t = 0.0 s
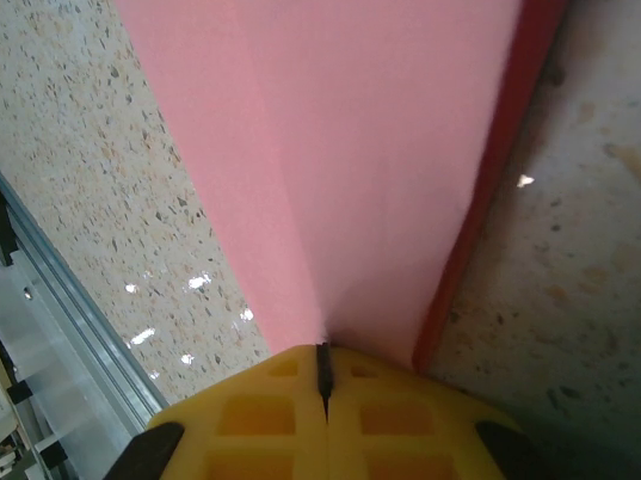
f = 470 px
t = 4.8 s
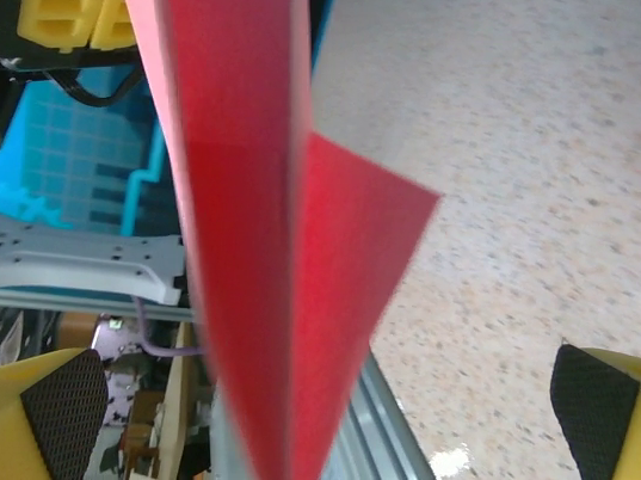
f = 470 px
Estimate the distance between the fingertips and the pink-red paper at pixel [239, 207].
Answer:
approx. 4.0 cm
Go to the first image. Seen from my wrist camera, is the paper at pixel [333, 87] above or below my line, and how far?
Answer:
up 5.7 cm
